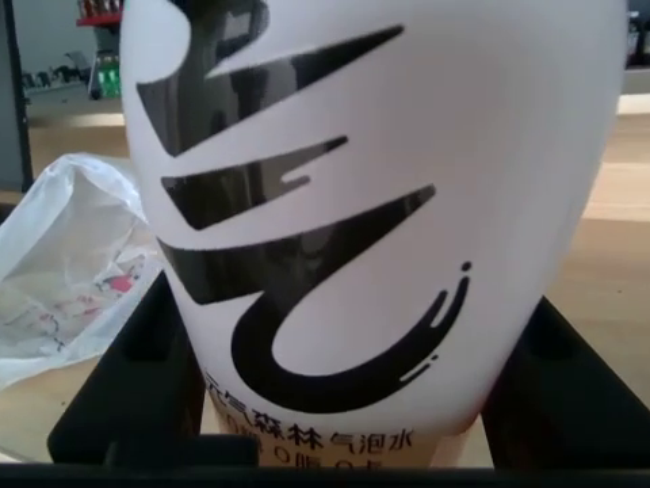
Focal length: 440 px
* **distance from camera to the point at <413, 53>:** 2 in
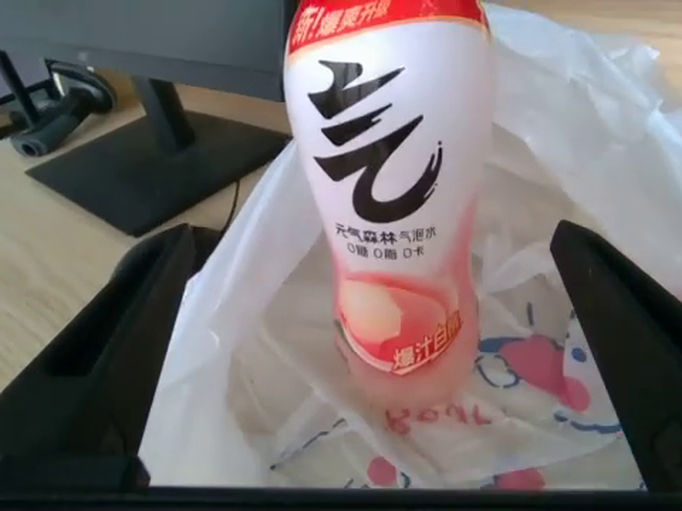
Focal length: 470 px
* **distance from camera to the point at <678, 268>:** 8 in
